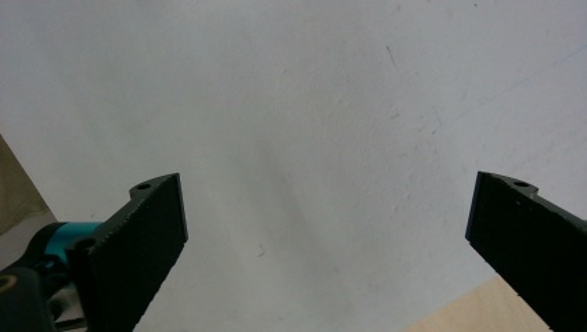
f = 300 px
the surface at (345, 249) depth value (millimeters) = 206
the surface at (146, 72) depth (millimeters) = 183
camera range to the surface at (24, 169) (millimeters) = 180
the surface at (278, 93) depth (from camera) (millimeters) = 193
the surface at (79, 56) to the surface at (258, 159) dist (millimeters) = 123
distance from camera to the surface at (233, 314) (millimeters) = 201
